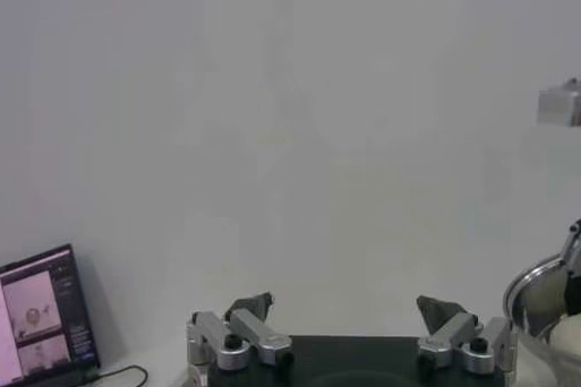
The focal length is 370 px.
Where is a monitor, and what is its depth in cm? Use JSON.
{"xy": [31, 342], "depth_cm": 75.0}
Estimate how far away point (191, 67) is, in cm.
70.6
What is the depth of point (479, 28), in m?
0.626
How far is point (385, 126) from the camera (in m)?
0.670
